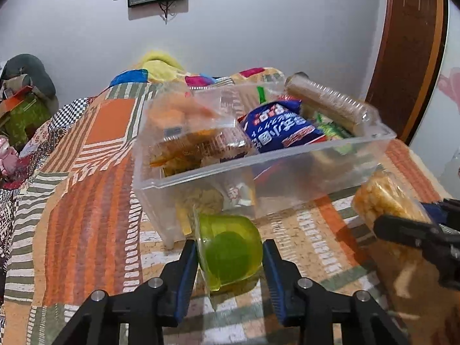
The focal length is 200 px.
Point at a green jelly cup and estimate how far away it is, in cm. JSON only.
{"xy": [228, 241], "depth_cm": 10.4}
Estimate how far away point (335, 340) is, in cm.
9.7
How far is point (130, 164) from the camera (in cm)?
23.5
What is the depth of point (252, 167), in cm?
12.3
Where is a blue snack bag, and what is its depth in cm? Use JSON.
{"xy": [275, 125], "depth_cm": 16.9}
